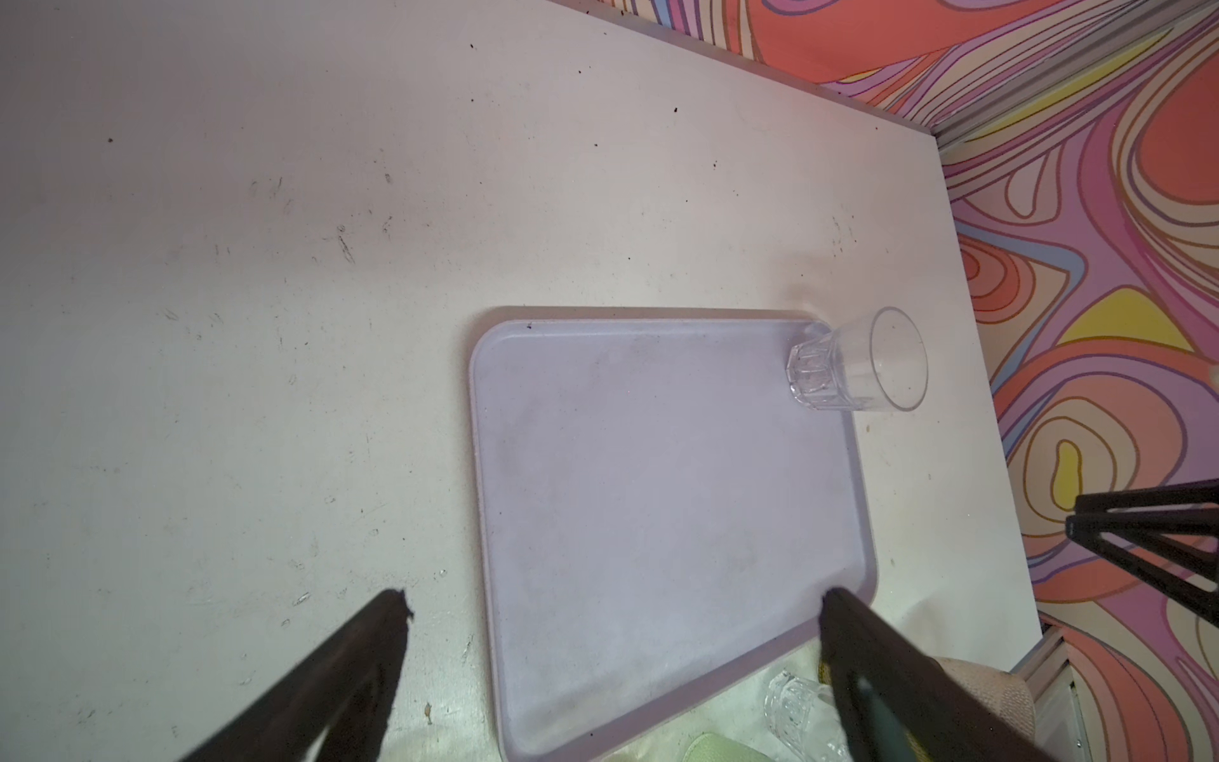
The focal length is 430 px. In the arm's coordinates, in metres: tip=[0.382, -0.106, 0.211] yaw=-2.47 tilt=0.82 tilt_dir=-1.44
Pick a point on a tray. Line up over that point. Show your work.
Tray: pixel (675, 509)
Where the gripper would land: (457, 525)
Offset right in the picture ≈ 0.163 m
Offset up in the picture ≈ 0.004 m
Picture right, in the arm's axes = (cos(yaw), sin(yaw)) = (cos(-2.47), sin(-2.47)) = (-0.783, -0.622)
Picture up, in the arm's axes = (-sin(yaw), cos(yaw)) = (0.622, -0.783)
Move = offset right * picture right + offset up * picture up = 0.163 * (-0.783, -0.622) + 0.004 * (0.622, -0.783) = (-0.125, -0.105) m
New position = tip + move = (0.382, -0.106) + (-0.125, -0.105) = (0.257, -0.211) m
Distance to move = sqrt((-0.125)^2 + (-0.105)^2) = 0.163 m
Lined up to begin with (within 0.02 m)? 0.163 >= 0.02, so no
